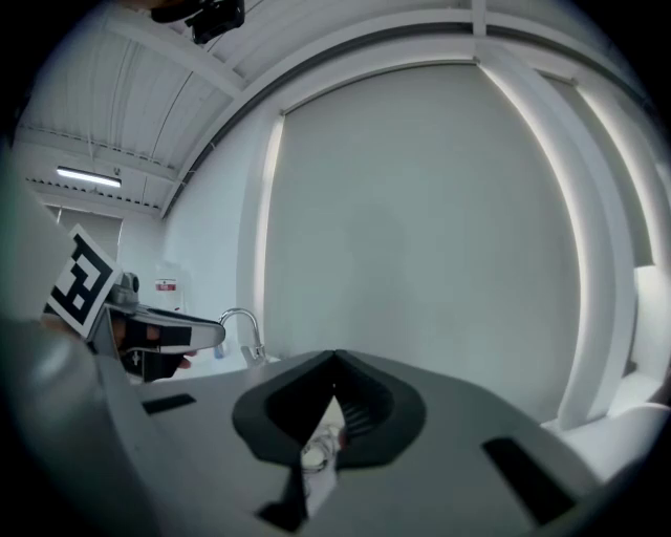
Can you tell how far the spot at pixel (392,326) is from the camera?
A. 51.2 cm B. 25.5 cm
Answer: A
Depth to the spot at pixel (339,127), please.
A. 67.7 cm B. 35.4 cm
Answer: A
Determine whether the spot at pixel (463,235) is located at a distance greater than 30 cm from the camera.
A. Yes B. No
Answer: A
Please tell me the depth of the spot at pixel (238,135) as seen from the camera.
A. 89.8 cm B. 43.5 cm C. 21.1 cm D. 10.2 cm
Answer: A
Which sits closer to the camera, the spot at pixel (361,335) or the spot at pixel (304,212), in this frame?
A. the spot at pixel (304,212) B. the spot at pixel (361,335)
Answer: B
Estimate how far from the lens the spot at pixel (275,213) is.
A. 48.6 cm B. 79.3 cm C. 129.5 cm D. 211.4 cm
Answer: B
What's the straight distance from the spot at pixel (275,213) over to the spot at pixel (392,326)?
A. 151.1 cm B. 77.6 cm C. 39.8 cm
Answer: B
